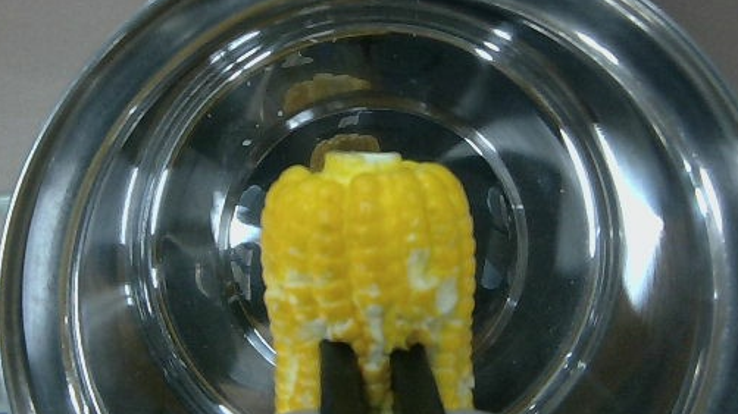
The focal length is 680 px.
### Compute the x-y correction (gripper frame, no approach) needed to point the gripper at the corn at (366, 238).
0.2 cm left, 3.8 cm up

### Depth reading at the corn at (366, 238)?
around 14.4 cm

